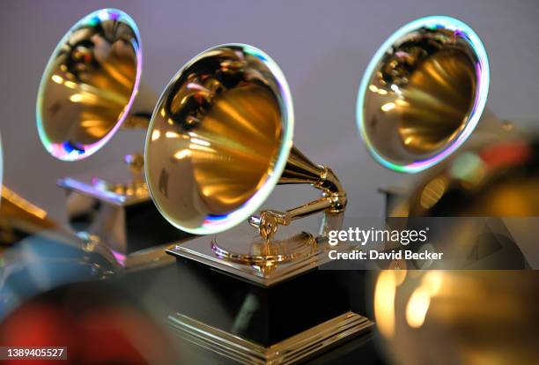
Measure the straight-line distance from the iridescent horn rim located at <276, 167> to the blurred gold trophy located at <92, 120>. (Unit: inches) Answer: 14.3
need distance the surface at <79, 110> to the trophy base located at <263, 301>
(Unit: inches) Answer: 14.6
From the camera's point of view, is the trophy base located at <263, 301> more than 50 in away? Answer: No
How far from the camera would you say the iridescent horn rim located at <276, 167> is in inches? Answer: 30.2
